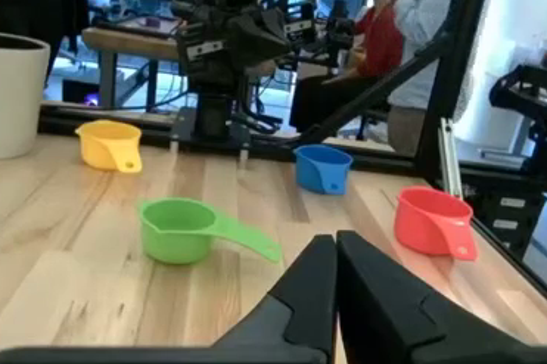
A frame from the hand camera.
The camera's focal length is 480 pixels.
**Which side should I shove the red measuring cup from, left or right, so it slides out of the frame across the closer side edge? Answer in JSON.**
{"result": "left"}

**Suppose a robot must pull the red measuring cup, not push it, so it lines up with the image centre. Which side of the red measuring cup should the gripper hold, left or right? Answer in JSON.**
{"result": "left"}

